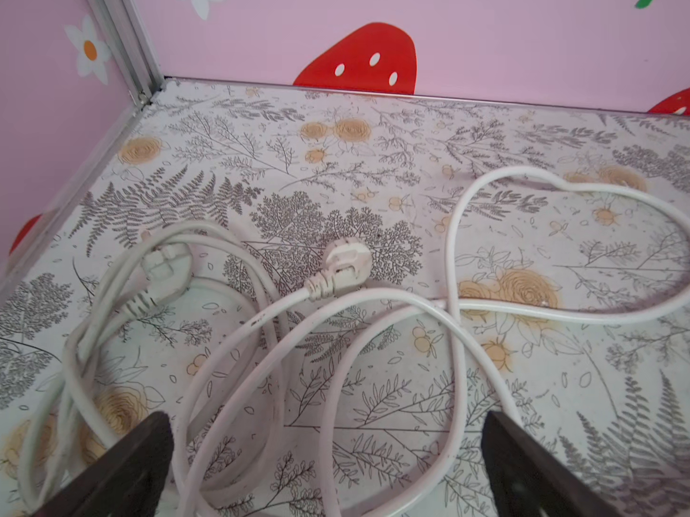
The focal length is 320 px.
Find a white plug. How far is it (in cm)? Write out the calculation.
Pixel: (344, 275)
Opposite edges: (325, 297), (361, 241)
Size in the image = √((361 − 325)² + (297 − 241)²) = 67 px
Physical size ≈ 4.3 cm
Distance = focal length × physical size / size in the image = 320 × 4.3 / 67 = 20.5 cm
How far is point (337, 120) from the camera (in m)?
0.339
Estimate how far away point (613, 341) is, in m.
0.204
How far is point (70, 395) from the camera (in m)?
0.173
